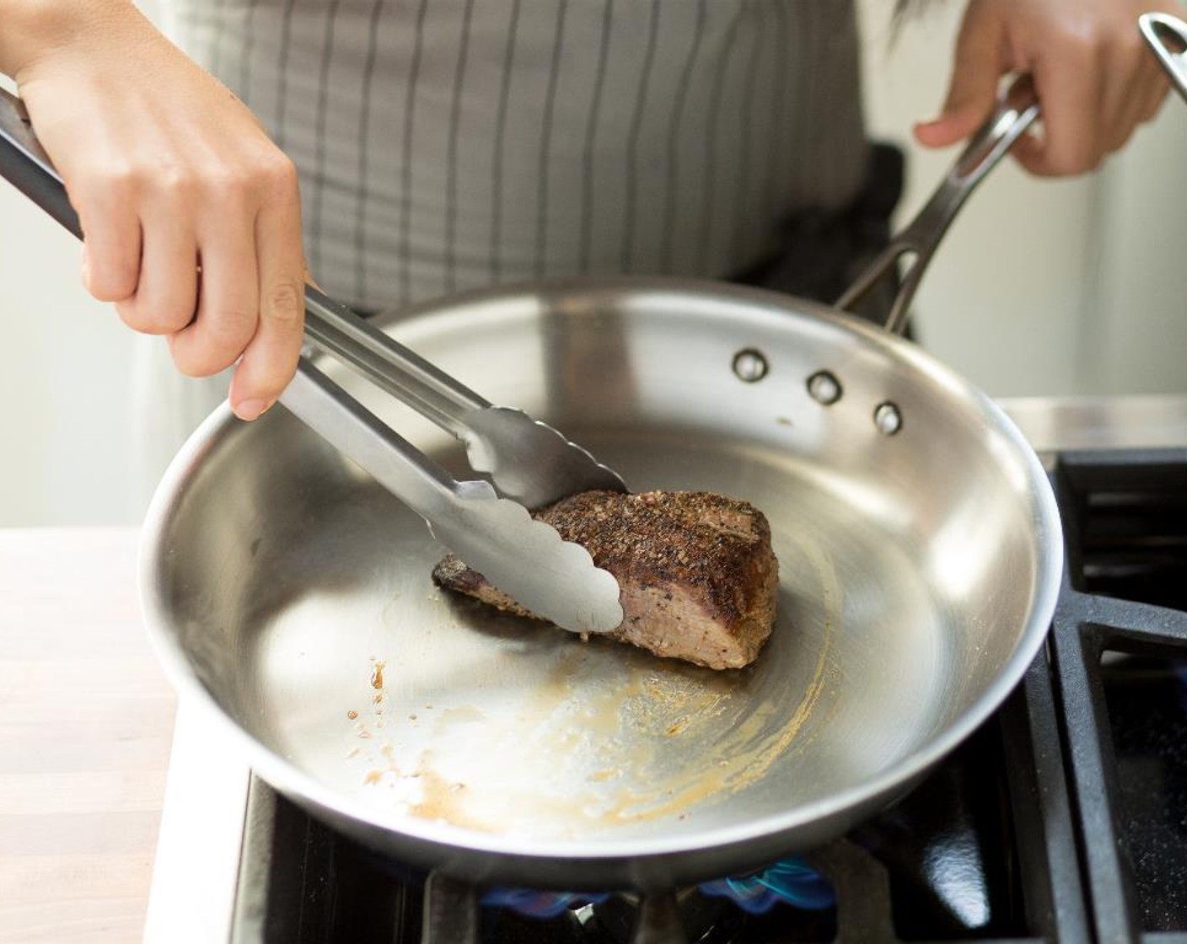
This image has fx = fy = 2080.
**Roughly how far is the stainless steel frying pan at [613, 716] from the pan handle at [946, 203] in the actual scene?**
around 9.3 inches

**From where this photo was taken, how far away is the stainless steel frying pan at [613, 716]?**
around 26.7 inches

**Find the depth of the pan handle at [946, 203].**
around 30.2 inches

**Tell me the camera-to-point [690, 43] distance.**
around 32.7 inches

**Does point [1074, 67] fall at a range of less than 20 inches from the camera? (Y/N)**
N

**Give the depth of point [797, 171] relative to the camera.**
around 35.9 inches

